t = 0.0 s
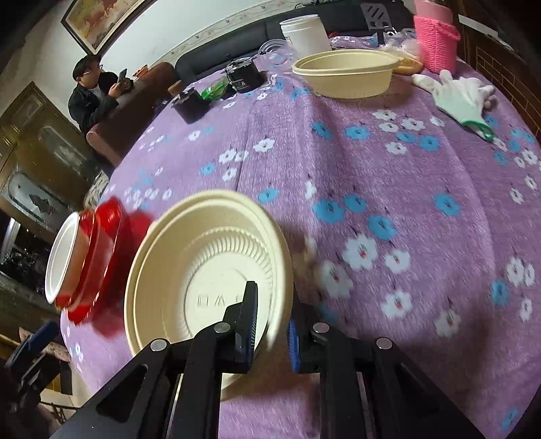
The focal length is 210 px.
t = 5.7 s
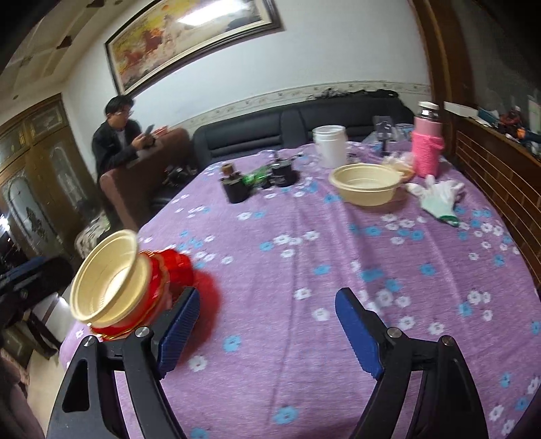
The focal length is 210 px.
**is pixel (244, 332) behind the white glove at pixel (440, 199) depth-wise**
nope

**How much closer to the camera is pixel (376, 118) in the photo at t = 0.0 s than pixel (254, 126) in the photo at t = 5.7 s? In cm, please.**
126.4 centimeters

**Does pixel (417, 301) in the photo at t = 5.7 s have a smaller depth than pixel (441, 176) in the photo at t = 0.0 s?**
nope

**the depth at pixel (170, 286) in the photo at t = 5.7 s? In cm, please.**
26.6 centimeters

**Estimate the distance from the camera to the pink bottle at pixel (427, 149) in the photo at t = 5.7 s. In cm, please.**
34.3 centimeters

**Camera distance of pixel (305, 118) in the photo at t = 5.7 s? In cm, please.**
133.4 centimeters

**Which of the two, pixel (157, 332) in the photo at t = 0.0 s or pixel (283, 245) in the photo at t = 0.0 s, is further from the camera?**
pixel (157, 332) in the photo at t = 0.0 s

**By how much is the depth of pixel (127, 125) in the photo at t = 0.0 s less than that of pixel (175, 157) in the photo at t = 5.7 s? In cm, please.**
57.1 centimeters

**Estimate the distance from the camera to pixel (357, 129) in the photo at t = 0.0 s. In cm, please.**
18.6 centimeters

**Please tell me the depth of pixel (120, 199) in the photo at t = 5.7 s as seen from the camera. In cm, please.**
117.3 centimeters

